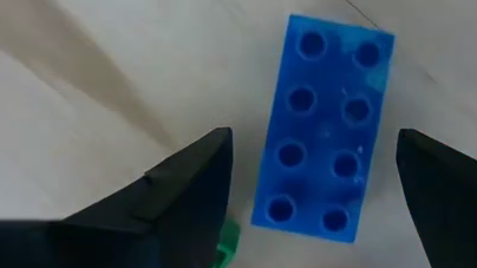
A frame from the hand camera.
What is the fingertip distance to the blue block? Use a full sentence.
The separation between the fingertips and the blue block measures 0.7 cm.
